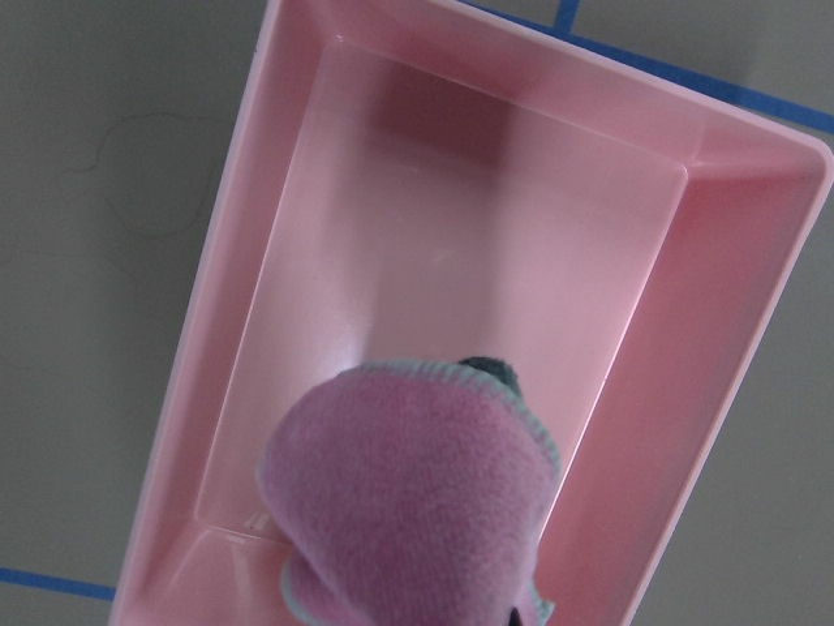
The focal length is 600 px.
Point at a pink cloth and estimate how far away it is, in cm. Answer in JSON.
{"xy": [411, 501], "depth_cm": 16.9}
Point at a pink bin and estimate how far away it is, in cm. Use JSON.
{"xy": [730, 327], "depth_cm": 28.9}
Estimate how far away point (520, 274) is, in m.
0.357
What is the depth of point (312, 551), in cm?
17.8
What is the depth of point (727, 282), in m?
0.299
